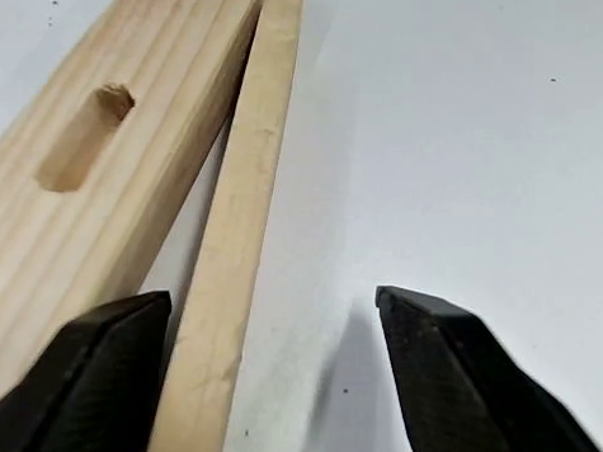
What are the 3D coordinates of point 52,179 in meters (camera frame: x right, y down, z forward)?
(-0.063, -0.012, 0.096)

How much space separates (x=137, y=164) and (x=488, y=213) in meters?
0.103

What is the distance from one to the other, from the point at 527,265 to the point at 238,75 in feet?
0.353

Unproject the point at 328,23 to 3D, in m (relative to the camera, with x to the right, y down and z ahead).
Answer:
(0.010, -0.076, 0.151)

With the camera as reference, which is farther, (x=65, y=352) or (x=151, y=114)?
(x=151, y=114)

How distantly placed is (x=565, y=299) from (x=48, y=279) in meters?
0.136

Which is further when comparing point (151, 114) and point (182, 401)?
point (151, 114)

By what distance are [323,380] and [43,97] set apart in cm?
10.7

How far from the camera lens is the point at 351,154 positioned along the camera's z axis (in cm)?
12.8

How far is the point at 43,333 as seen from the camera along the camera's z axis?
0.077 meters

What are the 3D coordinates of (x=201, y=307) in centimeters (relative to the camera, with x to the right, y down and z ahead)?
(-2.1, 1.7, 8.0)

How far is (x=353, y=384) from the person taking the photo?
98 millimetres

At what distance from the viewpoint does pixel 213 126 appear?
0.121 metres

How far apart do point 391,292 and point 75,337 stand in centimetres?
6.6

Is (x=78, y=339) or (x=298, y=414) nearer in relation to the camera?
(x=78, y=339)

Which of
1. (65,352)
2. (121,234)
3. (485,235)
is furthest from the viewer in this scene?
(485,235)

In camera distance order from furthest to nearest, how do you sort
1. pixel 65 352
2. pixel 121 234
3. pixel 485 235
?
pixel 485 235
pixel 121 234
pixel 65 352

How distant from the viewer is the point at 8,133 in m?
0.098

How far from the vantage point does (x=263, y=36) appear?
0.121 meters

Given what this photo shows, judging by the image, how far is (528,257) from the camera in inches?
4.68

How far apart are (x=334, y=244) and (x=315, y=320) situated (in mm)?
24

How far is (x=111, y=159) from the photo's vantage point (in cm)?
9.6

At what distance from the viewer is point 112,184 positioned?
93 mm
